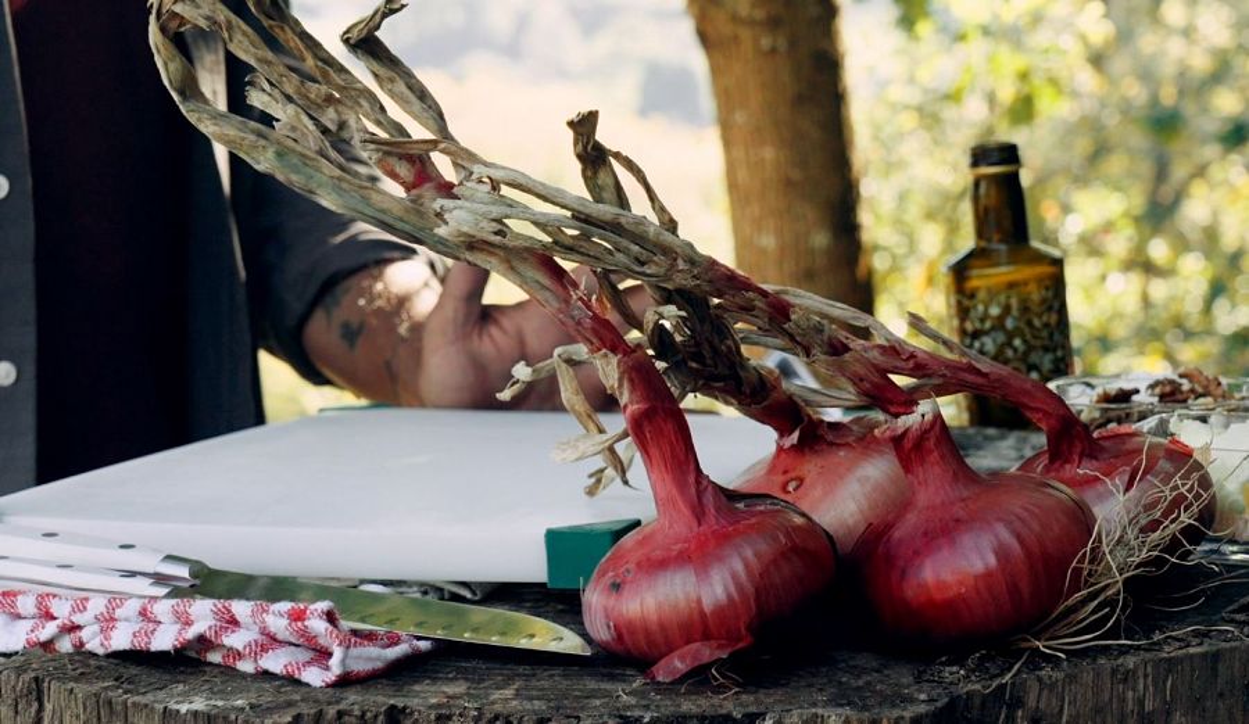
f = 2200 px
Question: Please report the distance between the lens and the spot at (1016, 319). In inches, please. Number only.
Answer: 48.1

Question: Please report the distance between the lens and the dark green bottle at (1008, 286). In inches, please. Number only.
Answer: 48.0

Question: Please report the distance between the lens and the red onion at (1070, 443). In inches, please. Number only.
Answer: 33.9

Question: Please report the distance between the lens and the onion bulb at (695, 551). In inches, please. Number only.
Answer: 30.8

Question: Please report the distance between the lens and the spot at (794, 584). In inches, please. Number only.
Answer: 30.8

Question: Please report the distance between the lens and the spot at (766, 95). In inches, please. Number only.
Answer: 71.7

